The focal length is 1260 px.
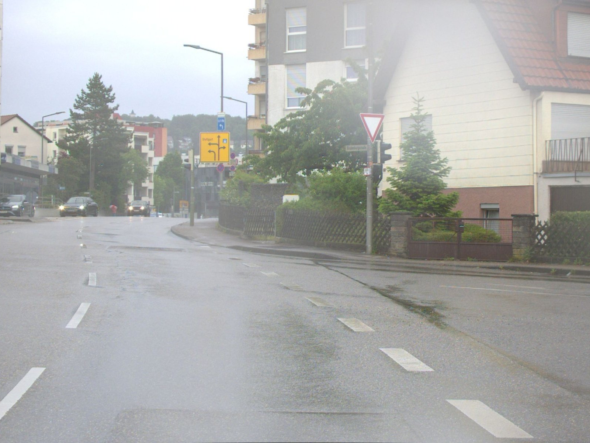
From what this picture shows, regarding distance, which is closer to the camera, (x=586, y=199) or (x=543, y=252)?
(x=543, y=252)

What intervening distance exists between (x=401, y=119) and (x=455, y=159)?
311cm

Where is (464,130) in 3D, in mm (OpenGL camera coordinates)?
(4779, 2542, -35669)

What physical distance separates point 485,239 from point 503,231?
53 centimetres

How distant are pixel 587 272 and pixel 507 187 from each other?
818 centimetres

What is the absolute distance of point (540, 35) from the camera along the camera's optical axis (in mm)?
33644

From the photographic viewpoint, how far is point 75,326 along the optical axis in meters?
13.8

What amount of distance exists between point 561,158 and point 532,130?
109 cm

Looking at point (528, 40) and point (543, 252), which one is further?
point (528, 40)

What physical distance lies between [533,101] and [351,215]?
6186mm

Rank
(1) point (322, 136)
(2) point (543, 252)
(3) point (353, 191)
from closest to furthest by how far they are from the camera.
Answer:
(2) point (543, 252) → (3) point (353, 191) → (1) point (322, 136)

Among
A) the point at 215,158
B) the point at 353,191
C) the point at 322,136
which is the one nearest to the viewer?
the point at 353,191

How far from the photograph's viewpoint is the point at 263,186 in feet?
174

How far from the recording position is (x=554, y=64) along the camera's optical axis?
1298 inches

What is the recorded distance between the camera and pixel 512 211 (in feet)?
111

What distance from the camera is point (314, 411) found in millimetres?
9025

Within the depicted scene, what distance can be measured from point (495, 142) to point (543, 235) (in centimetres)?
613

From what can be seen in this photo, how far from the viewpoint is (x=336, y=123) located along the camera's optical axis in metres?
42.2

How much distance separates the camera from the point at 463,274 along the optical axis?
24.6m

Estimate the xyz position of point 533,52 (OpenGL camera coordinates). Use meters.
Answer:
(6.22, 4.38, -33.00)

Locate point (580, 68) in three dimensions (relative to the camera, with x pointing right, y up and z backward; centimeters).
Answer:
(754, 402, -3339)

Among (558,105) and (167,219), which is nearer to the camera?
(558,105)

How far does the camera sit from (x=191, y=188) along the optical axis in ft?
205
